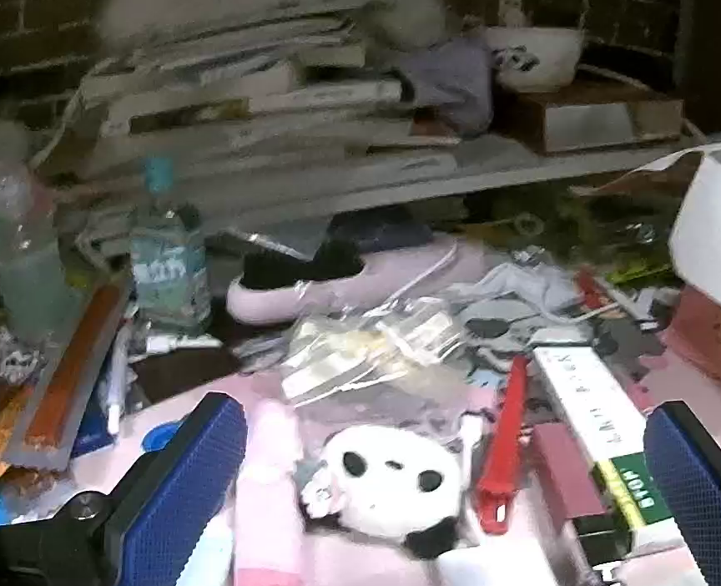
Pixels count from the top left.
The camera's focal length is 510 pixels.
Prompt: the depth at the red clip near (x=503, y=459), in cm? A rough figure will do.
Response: 21 centimetres

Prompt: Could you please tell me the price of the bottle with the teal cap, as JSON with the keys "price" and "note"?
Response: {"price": null, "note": "The price can't be told from the photo."}

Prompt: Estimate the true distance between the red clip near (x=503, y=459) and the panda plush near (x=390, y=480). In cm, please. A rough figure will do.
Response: 6 centimetres

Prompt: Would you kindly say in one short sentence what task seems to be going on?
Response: The gripper seems to be reaching towards the clutter, perhaps to pick something up or tidy, though nothing is clearly held yet.

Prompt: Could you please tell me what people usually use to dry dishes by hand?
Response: A tea towel

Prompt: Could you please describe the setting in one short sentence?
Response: It is a very cluttered desk with a pink surface at the front and a shelf of stacked items behind.

